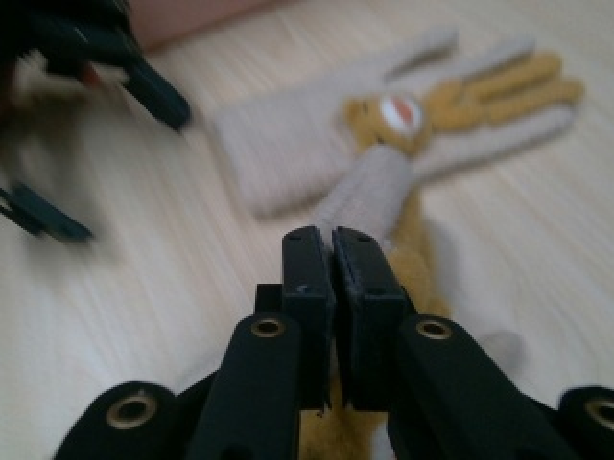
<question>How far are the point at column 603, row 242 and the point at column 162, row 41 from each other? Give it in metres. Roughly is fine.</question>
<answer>0.28 m</answer>
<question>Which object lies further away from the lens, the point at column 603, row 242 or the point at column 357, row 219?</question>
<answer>Probably the point at column 603, row 242.</answer>
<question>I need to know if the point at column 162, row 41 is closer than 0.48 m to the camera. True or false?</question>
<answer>true</answer>
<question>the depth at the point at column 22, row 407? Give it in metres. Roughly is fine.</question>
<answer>0.17 m, roughly.</answer>
